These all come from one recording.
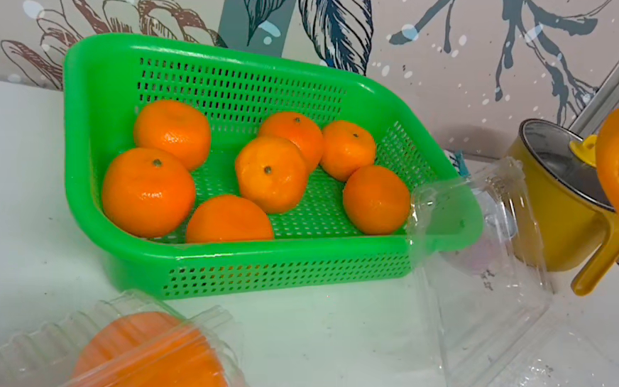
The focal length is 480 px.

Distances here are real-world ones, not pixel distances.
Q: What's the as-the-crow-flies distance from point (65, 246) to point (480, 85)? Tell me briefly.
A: Somewhere around 613 mm.
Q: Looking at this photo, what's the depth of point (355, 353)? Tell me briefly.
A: Close to 429 mm.
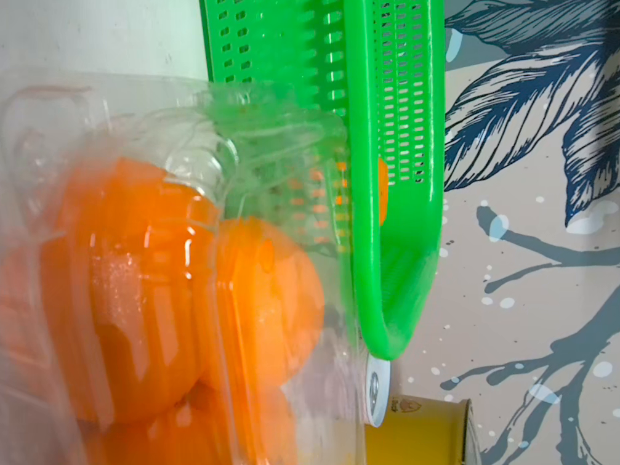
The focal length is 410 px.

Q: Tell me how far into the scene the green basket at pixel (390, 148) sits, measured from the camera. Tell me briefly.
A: It's 420 mm away.
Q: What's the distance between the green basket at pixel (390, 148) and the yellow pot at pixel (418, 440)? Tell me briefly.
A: That's roughly 246 mm.
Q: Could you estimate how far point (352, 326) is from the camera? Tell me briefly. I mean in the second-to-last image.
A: I'd say 448 mm.
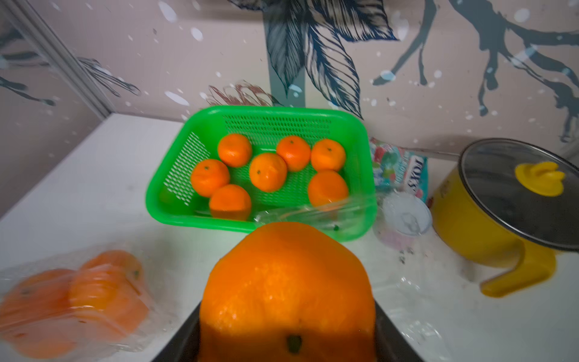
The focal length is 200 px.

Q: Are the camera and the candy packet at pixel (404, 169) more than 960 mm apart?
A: No
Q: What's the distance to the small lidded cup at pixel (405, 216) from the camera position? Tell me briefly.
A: 332 mm or so.
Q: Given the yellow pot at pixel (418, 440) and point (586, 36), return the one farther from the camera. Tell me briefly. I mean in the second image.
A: I think point (586, 36).
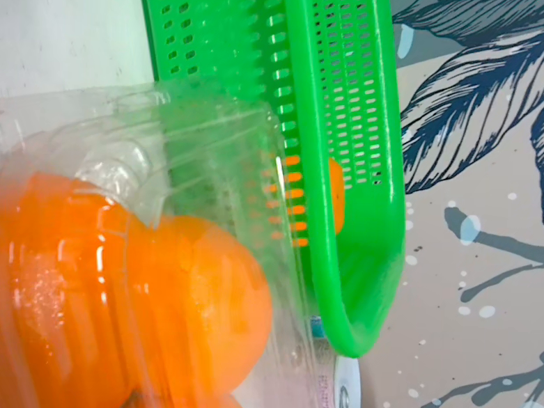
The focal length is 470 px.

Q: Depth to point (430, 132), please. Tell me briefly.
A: It's 558 mm away.
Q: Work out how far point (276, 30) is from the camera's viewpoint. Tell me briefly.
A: Approximately 254 mm.
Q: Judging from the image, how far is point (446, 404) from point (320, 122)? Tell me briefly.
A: About 475 mm apart.
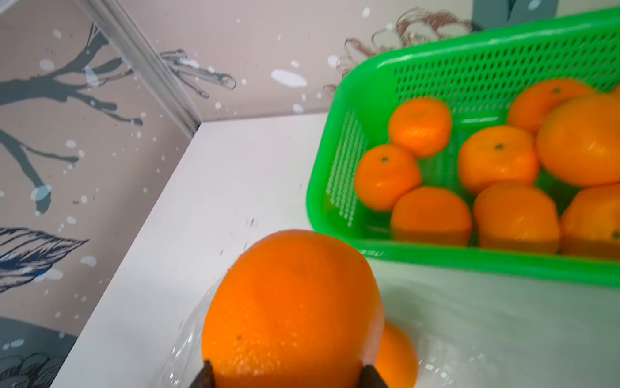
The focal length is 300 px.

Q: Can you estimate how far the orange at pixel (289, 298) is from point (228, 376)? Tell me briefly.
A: Around 27 mm.
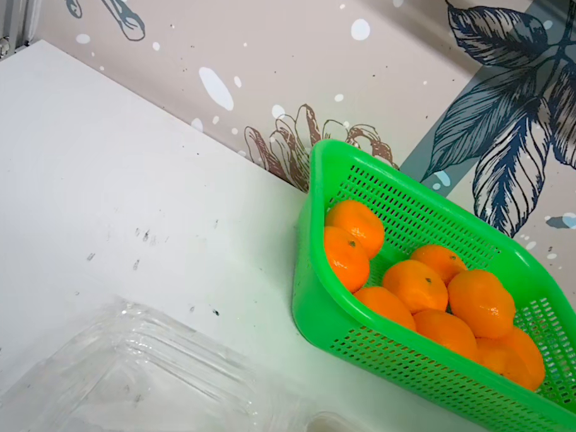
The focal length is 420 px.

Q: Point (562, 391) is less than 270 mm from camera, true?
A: No
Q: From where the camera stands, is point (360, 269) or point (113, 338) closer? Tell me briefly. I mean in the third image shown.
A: point (360, 269)
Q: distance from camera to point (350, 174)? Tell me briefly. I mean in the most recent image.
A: Roughly 558 mm.
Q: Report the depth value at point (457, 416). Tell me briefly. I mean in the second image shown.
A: The depth is 396 mm.
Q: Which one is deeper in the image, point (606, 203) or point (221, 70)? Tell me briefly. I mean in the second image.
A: Point (606, 203) is the more distant one.
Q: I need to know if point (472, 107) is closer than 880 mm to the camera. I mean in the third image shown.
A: Yes
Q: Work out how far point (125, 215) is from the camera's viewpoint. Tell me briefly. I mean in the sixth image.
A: About 407 mm from the camera.
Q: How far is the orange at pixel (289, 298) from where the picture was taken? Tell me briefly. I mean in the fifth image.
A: Approximately 86 mm.
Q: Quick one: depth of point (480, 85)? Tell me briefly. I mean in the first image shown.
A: Roughly 740 mm.
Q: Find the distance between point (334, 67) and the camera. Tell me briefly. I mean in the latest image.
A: Estimated at 564 mm.
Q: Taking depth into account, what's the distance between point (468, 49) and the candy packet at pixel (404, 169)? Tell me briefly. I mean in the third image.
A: Close to 216 mm.
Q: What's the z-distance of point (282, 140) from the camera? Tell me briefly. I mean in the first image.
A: It's 498 mm away.
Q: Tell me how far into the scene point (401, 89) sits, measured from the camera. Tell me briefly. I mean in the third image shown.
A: 425 mm, roughly.
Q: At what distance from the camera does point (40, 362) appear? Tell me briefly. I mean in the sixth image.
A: 277 mm from the camera.
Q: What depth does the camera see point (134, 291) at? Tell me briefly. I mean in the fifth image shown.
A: 446 mm from the camera.
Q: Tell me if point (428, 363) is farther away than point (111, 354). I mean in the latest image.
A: Yes
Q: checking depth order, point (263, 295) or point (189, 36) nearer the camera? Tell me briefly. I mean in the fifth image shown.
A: Looks like point (263, 295).
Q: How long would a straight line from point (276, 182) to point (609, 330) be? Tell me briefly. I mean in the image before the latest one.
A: Looks like 392 mm.
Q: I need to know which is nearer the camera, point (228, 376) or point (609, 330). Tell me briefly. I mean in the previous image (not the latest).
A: Point (228, 376) is closer to the camera.
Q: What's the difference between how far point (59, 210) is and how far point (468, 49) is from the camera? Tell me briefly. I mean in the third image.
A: Close to 91 mm.
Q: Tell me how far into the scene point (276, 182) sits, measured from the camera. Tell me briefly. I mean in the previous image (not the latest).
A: Approximately 477 mm.
